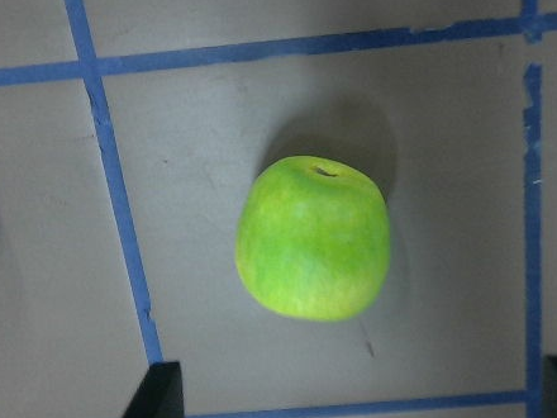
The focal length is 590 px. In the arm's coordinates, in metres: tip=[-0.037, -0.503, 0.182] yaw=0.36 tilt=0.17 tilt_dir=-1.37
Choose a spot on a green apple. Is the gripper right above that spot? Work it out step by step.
Green apple: at (313, 238)
Spot straight below the gripper: (346, 210)
Offset right in the picture: about -0.016 m
Offset up in the picture: about -0.010 m
Picture right, in the arm's axes = (cos(yaw), sin(yaw)) = (cos(0.36), sin(0.36)) = (0.936, 0.352)
Picture up, in the arm's axes = (-sin(yaw), cos(yaw)) = (-0.352, 0.936)
Move = offset right * picture right + offset up * picture up = -0.016 * (0.936, 0.352) + (-0.010) * (-0.352, 0.936) = (-0.011, -0.015) m
Target = tip + move = (-0.037, -0.503) + (-0.011, -0.015) = (-0.048, -0.518) m
Length of the move = sqrt((-0.011)^2 + (-0.015)^2) = 0.019 m
Lined up (within 0.02 m)? 0.019 < 0.02, so yes
